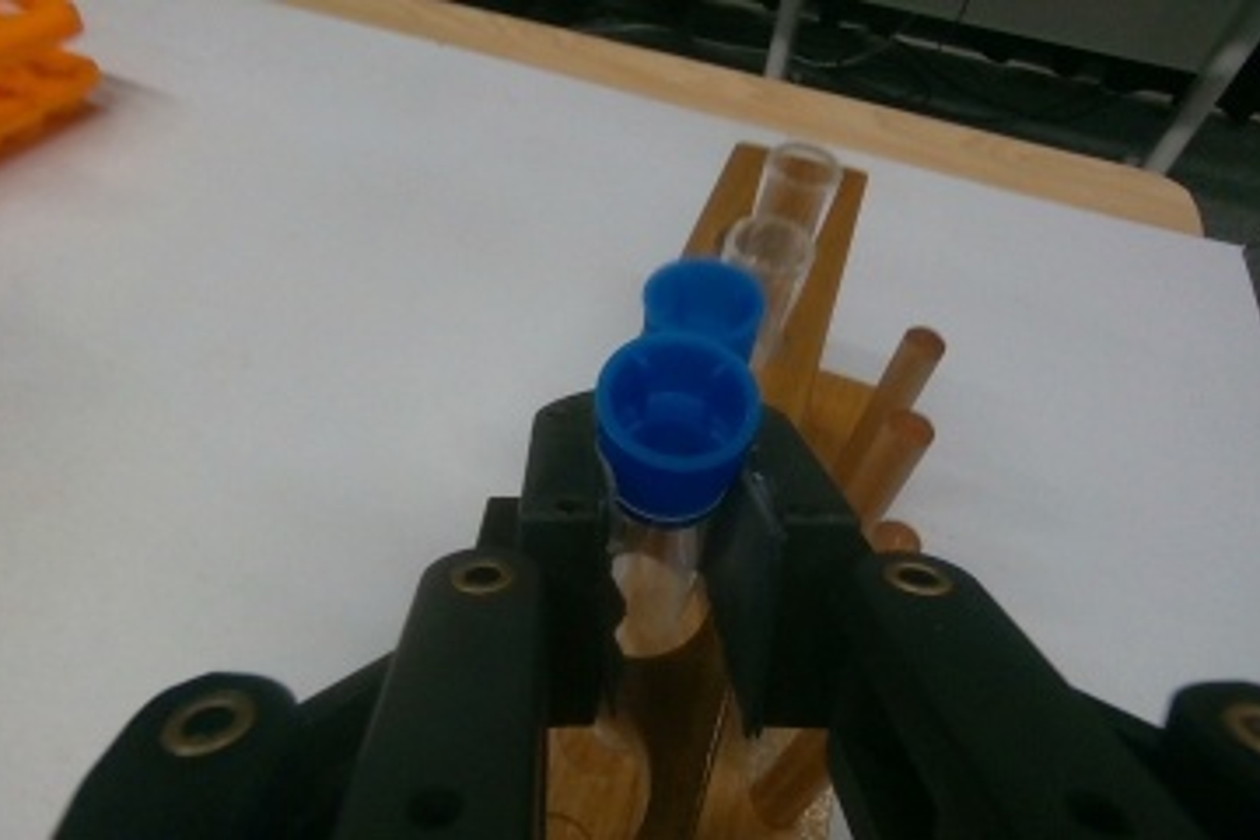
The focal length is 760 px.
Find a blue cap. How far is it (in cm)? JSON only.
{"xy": [677, 390], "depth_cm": 8.6}
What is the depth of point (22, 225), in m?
0.301
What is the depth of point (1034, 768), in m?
0.049
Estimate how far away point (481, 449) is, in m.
0.237
